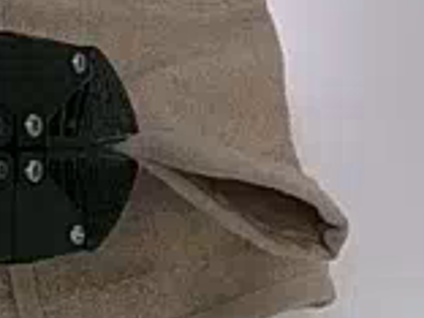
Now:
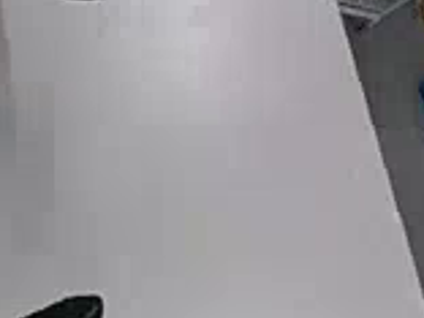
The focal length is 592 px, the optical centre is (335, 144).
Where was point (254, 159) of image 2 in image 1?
out of view
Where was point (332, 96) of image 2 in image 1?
out of view
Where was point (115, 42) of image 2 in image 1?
[326, 7]
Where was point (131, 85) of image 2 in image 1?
[351, 40]
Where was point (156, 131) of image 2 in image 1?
[381, 75]
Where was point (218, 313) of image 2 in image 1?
out of view
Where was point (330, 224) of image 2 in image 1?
out of view
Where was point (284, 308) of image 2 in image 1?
out of view
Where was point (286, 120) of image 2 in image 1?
out of view
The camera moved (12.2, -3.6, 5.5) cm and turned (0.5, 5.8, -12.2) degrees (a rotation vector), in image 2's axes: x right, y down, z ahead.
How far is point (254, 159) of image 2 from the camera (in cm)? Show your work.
Match in image 1: out of view, so can't triangulate
Depth: about 45.4 cm
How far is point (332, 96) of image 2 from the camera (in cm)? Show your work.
Match in image 1: out of view, so can't triangulate
Depth: about 54.1 cm
